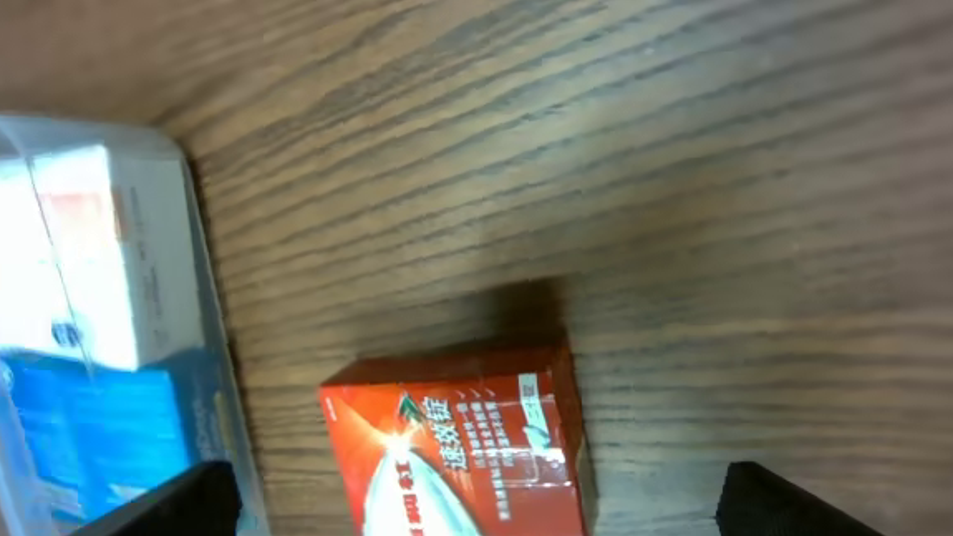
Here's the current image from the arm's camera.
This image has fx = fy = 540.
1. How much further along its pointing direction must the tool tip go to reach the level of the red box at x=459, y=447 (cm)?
7.3
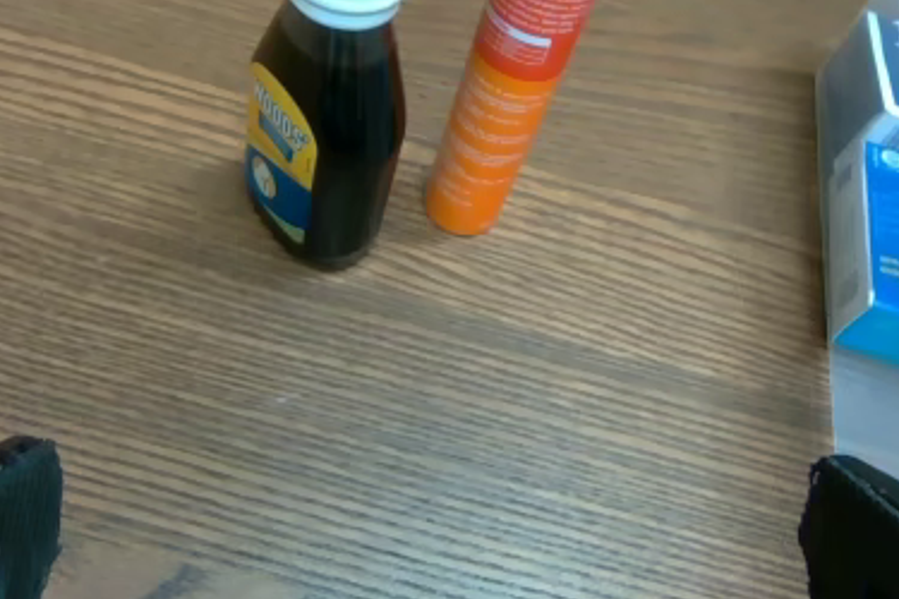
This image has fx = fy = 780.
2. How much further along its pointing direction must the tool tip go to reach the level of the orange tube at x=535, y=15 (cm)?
13.0
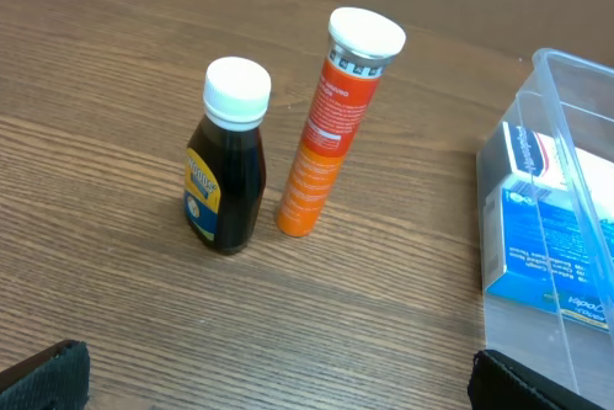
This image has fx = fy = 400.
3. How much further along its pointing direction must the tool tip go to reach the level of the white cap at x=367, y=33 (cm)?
11.8
